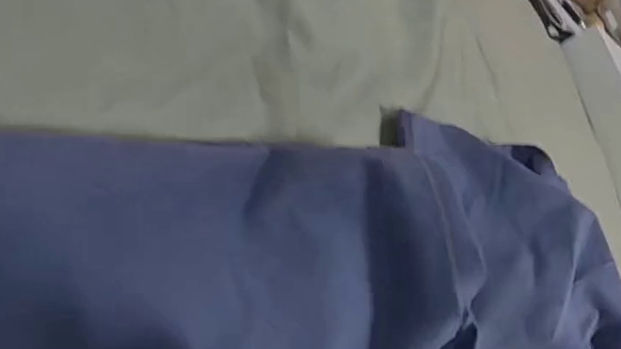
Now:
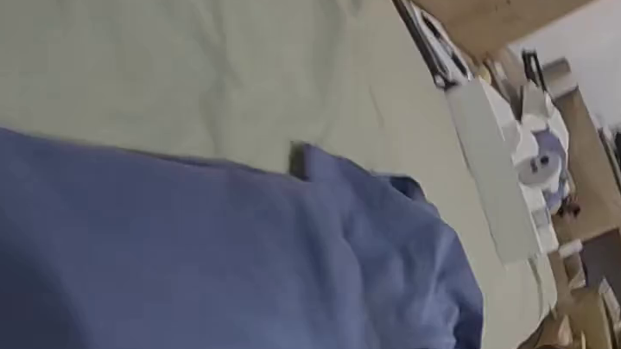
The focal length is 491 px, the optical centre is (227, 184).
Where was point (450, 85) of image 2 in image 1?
[564, 35]
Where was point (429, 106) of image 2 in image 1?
[546, 59]
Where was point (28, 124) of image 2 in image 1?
[6, 114]
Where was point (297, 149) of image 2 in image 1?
[390, 118]
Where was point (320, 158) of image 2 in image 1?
[421, 128]
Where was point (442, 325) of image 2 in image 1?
[579, 337]
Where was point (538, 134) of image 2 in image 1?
out of view
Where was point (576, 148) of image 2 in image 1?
out of view
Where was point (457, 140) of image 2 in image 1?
[577, 99]
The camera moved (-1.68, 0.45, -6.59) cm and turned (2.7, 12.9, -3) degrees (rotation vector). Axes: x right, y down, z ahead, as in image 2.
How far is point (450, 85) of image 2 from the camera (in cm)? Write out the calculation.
In image 1: (564, 35)
Lens distortion: too large to triangulate
Depth by eye ≈ 71.2 cm
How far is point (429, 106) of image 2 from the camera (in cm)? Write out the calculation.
In image 1: (546, 59)
Lens distortion: too large to triangulate
Depth by eye ≈ 61.6 cm
